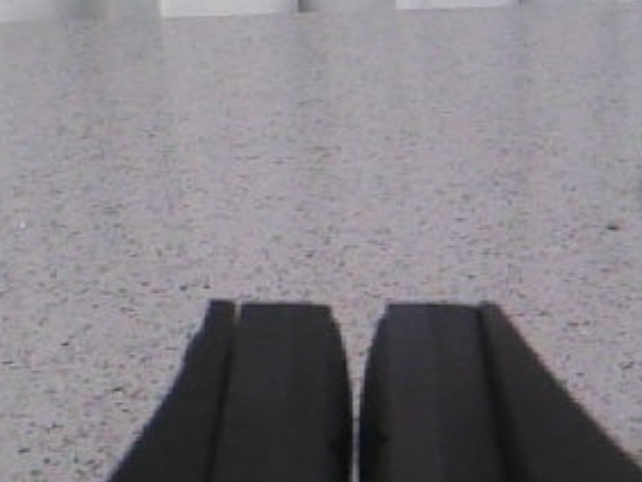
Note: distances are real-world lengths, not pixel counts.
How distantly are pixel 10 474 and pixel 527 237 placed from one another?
0.619 ft

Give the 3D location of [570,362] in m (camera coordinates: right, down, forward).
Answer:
(0.069, 0.033, 0.312)

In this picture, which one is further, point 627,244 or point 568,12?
point 568,12

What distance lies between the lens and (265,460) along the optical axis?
0.09m

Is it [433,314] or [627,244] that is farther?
[627,244]

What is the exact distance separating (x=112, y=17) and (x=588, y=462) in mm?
704

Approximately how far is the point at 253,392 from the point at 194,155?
39.3 cm

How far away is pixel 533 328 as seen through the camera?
0.33 meters

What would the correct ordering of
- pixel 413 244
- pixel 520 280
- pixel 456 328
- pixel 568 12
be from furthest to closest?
pixel 568 12
pixel 413 244
pixel 520 280
pixel 456 328

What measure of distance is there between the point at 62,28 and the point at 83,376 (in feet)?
1.45

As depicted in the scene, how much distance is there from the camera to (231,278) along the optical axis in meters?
0.37

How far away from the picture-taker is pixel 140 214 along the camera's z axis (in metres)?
0.43

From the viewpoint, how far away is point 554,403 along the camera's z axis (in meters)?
0.09

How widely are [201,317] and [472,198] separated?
4.91 inches

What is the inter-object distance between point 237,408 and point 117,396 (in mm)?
223

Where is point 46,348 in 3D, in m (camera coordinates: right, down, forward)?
(-0.081, 0.031, 0.339)

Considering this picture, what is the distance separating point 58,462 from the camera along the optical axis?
11.29 inches

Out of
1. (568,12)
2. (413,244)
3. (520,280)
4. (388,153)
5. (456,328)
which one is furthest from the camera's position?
(568,12)

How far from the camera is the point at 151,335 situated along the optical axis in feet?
1.12

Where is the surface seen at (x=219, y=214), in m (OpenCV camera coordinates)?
(-0.038, -0.010, 0.424)

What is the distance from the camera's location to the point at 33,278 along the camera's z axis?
0.38 m

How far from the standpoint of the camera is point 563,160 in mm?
453

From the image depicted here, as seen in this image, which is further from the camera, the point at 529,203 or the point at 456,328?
the point at 529,203
